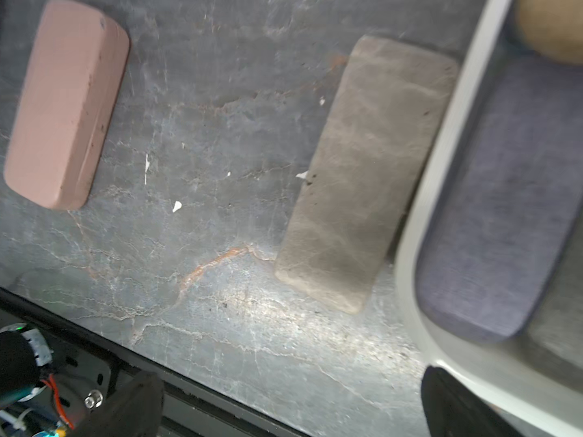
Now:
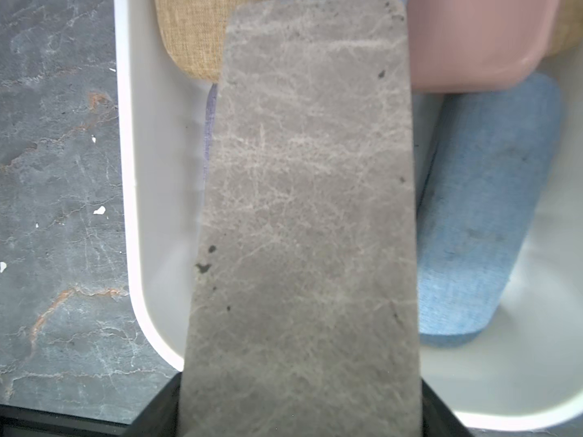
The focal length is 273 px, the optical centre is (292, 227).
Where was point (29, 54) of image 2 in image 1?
[279, 5]
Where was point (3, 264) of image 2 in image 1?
[178, 204]
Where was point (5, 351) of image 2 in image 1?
[148, 293]
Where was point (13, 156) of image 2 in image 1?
[228, 100]
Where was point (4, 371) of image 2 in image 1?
[140, 313]
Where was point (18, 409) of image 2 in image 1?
[140, 357]
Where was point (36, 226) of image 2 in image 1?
[227, 174]
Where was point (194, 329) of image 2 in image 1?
moved
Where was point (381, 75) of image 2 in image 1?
moved
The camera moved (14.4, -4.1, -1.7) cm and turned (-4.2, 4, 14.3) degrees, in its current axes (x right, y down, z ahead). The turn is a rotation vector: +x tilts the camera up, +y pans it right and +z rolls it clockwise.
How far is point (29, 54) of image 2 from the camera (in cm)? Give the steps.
In image 1: (279, 5)
Lens distortion: small, but non-square pixels can throw off triangulation
Estimated depth ≈ 21.8 cm
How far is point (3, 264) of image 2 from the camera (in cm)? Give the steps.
In image 1: (178, 204)
Lens distortion: small
With the camera's turn undone = (178, 204) rotated by (4.2, -4, -14.3) degrees = (150, 215)
Shift in x = 150 - 3 = 147 px
Pixels from centre = 150 - 292 = -142 px
Depth = (focal length × move right - pixels from centre × move ahead) / shift = (273 × 14.4 - (-142) × (-1.7)) / 147 = (3931.2 - 241.4) / 147 = 3689.8 / 147 = 25.1 cm
